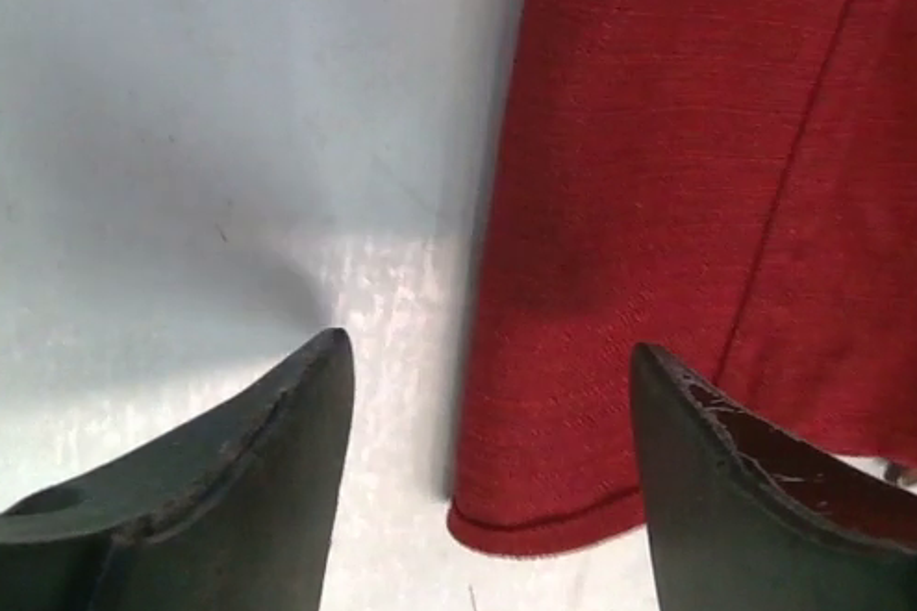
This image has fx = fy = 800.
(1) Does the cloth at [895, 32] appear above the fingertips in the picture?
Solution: yes
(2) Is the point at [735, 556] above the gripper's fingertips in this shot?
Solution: no
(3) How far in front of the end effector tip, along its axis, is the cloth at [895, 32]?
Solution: about 0.072 metres
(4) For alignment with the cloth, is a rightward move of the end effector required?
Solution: yes
